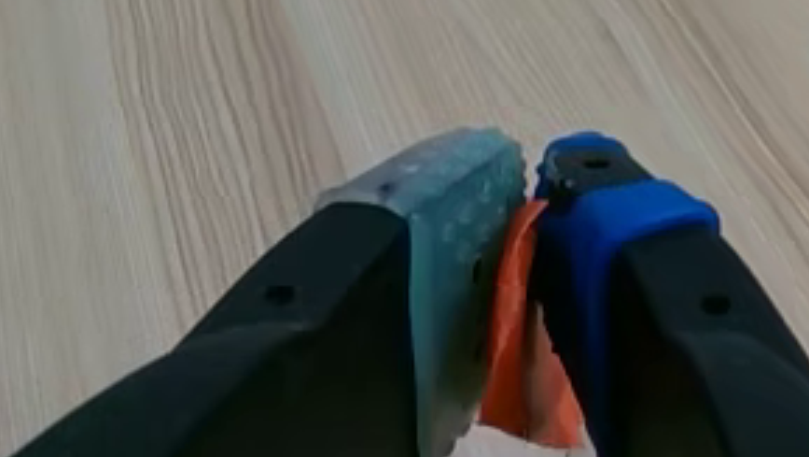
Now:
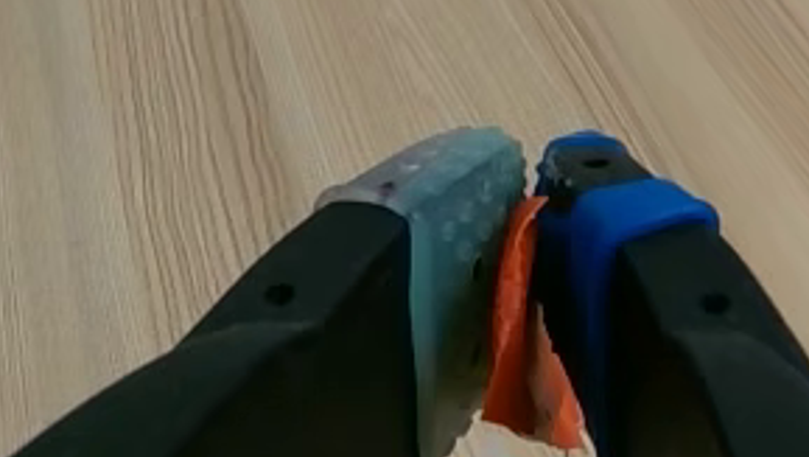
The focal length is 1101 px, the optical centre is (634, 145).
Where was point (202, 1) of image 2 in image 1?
out of view
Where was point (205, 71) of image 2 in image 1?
out of view
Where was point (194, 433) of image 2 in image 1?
on the gripper
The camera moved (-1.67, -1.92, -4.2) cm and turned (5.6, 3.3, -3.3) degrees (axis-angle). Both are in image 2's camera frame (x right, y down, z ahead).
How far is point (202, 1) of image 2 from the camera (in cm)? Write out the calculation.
Same point in image 1: out of view, so can't triangulate
Depth ≈ 63.0 cm
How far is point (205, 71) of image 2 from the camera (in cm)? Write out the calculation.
Same point in image 1: out of view, so can't triangulate
Depth ≈ 59.1 cm
